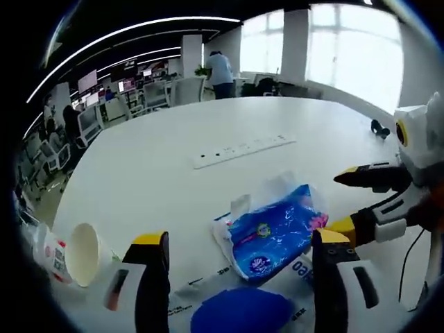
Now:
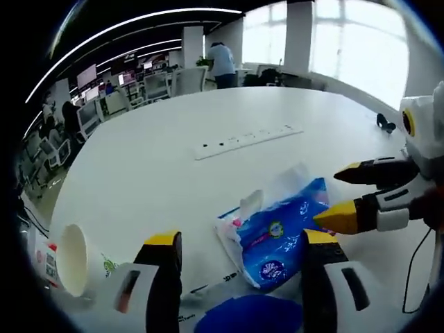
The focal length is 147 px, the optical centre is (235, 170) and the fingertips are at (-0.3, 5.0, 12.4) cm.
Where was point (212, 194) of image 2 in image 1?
[208, 199]
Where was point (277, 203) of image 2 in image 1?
[263, 207]
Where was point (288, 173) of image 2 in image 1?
[276, 180]
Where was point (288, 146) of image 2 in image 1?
[280, 155]
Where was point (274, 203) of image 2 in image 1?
[261, 207]
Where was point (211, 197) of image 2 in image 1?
[207, 202]
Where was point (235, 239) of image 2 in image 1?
[228, 238]
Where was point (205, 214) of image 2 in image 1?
[201, 217]
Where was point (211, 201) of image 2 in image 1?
[207, 205]
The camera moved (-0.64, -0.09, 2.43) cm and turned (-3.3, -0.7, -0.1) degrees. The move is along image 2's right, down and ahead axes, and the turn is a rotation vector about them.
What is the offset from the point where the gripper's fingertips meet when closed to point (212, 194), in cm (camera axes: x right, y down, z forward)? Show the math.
Match in image 1: (208, 199)
Lens distortion: small
Without the rotation = (208, 199) rotated by (3.3, 0.7, 0.1) degrees = (210, 190)
Shift in y = 190 - 194 = -4 px, too small to triangulate
Depth ~ 20.6 cm
Right of the camera = (x - centre x) * depth / focal length = (212 - 235) * 20.6 / 147 = -3.2 cm
Down from the camera = (y - centre y) * depth / focal length = (194 - 170) * 20.6 / 147 = 3.4 cm
From the fingertips = (right, down, depth) - fingertips = (-3.2, 3.4, 20.6) - (-0.3, 5.0, 12.4) = (-2.9, -1.6, 8.2) cm
Between the fingers? no
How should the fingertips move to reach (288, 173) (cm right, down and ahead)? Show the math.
Match in image 1: (276, 180)
Lens distortion: too large to triangulate
Depth ~ 16.9 cm
Right of the camera ~ 6.4 cm
Down from the camera ~ 0.3 cm
From the fingertips = (right, down, depth) - fingertips = (6.4, 0.3, 16.9) - (-0.3, 5.0, 12.4) = (6.7, -4.7, 4.5) cm
Between the fingers? no
